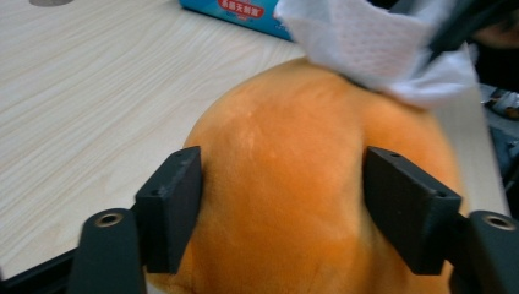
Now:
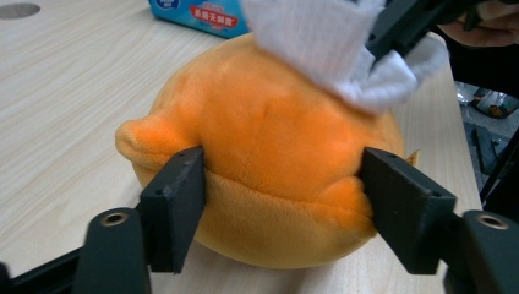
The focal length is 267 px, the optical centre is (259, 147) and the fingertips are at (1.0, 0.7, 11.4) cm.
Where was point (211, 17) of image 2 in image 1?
[237, 8]
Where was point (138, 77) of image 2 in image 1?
[170, 63]
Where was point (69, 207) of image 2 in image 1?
[113, 177]
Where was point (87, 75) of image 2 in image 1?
[122, 59]
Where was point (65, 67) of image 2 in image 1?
[100, 52]
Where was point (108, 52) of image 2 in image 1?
[140, 38]
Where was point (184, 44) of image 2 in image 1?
[211, 33]
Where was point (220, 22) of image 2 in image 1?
[247, 13]
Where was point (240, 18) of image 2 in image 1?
[267, 9]
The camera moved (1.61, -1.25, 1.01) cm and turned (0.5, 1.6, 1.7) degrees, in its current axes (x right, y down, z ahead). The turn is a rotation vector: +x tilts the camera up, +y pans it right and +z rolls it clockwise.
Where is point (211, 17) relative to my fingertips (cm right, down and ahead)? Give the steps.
Match in image 1: (237, 8)
Lens distortion: small, but the parallax is too slight for a reliable depth
Depth ≈ 30.0 cm
Right of the camera = (x - centre x) * depth / focal length = (211 - 259) * 30.0 / 267 = -5.4 cm
Down from the camera = (y - centre y) * depth / focal length = (17 - 147) * 30.0 / 267 = -14.6 cm
Offset = (right, down, depth) - fingertips = (-5.4, -14.6, 30.0) - (1.0, 0.7, 11.4) = (-6.4, -15.3, 18.6) cm
Is that point where the fingertips would close? no
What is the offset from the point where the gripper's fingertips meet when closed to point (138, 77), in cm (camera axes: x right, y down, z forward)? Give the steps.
Match in image 1: (170, 63)
Lens distortion: small
With the camera's turn undone = (170, 63) rotated by (-0.5, -1.6, -1.7) degrees = (159, 68)
Shift in x = 159 - 138 = 21 px
Pixels from centre = 159 - 259 = -100 px
Depth = (focal length * move right - pixels from centre * move ahead) / shift = (267 * 1.61 - (-100) * 1.01) / 21 = (429.87 - (-101)) / 21 = 530.87 / 21 = 25.3 cm
Right of the camera = (x - centre x) * depth / focal length = (138 - 259) * 25.3 / 267 = -11.5 cm
Down from the camera = (y - centre y) * depth / focal length = (77 - 147) * 25.3 / 267 = -6.6 cm
Offset = (right, down, depth) - fingertips = (-11.5, -6.6, 25.3) - (1.0, 0.7, 11.4) = (-12.5, -7.3, 13.9) cm
Is that point where the fingertips would close? no
